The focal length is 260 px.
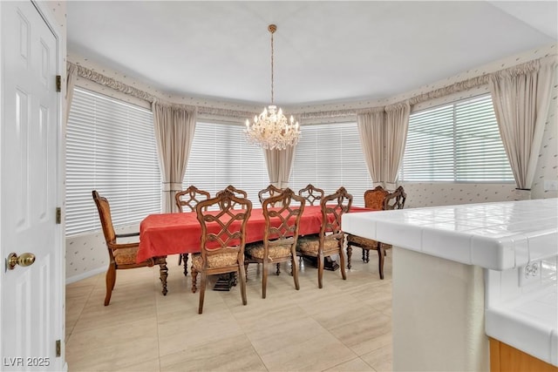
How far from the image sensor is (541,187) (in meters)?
3.01

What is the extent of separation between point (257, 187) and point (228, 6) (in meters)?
3.42

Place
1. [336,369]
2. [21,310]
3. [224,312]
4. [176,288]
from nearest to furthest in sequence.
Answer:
1. [21,310]
2. [336,369]
3. [224,312]
4. [176,288]

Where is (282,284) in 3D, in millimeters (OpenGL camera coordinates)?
(45, -1121, -2949)

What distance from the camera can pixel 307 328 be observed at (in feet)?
6.79

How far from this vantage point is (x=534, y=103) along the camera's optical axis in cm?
298

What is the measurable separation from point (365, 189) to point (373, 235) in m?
4.47

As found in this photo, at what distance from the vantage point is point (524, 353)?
0.57 meters

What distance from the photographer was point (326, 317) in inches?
87.6

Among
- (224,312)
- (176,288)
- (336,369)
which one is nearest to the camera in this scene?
(336,369)

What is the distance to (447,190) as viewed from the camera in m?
3.95

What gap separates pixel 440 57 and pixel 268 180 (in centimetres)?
341

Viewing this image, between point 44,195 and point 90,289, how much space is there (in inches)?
79.6

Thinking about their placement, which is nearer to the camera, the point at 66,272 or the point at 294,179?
the point at 66,272

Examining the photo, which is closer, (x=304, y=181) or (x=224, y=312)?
(x=224, y=312)

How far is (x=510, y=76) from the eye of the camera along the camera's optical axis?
3.16 metres

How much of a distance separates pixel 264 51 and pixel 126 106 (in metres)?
2.24

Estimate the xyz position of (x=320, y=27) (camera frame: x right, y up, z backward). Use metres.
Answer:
(0.41, 1.56, -2.55)

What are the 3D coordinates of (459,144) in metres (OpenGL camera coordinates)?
(2.65, 0.61, -3.79)

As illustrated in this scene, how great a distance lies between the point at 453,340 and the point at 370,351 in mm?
1405

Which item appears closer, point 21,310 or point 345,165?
point 21,310

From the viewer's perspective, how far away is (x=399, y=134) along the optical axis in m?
4.53

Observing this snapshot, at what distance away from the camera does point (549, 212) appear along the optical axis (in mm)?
945
